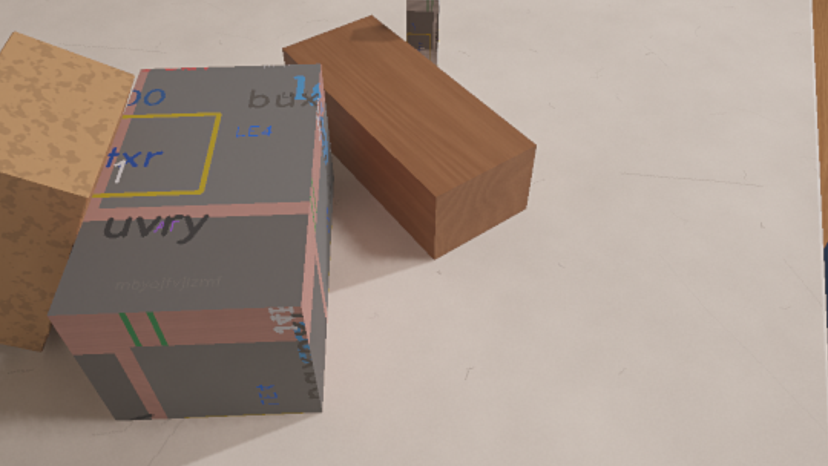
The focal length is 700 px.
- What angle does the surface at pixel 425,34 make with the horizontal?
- Approximately 90 degrees
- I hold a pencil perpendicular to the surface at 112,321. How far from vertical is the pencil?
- Approximately 89 degrees
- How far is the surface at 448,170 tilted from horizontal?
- Approximately 0 degrees
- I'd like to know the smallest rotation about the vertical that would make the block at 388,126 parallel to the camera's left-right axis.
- Approximately 55 degrees
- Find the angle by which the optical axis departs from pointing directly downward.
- Approximately 42 degrees
